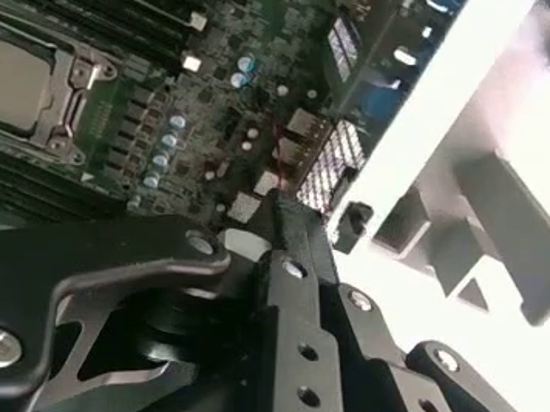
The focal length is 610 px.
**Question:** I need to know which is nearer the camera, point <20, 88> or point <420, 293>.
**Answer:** Comparing point <20, 88> and point <420, 293>, the smaller distance from the camera belongs to point <20, 88>.

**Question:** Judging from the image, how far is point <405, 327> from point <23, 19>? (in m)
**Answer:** The segment joining point <405, 327> and point <23, 19> has a length of 0.31 m.

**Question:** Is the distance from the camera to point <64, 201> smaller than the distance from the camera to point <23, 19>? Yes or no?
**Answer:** no

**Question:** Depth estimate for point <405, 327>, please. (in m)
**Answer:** Measured from the camera, point <405, 327> is 0.44 m away.

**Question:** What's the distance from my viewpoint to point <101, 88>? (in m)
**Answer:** Along the camera's viewing axis, point <101, 88> is 0.34 m out.

